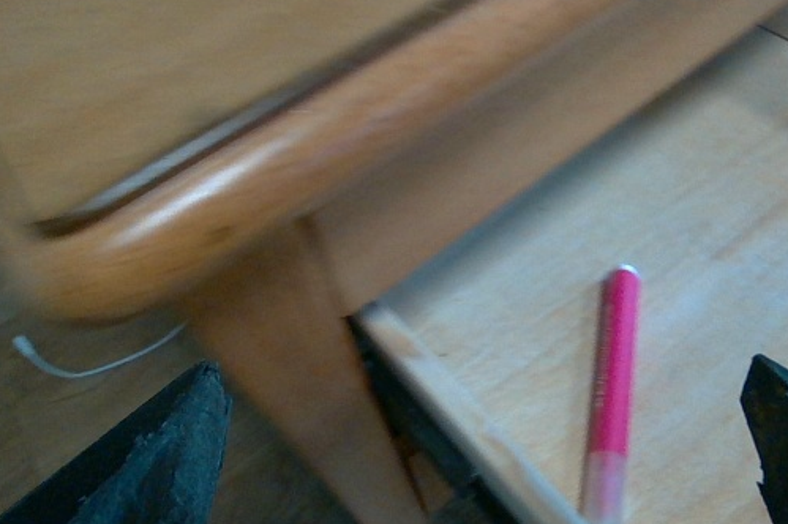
To line the gripper up with the pink marker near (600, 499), it should move 0.067 m to the right and 0.145 m down.
Projected onto the approach axis, the distance from the fingertips to the table leg comes to 0.055 m.
Measured sideways from the fingers, the position of the table leg is 0.048 m to the left.
Measured along the approach axis, the fingertips are short of the pink marker by 0.095 m.
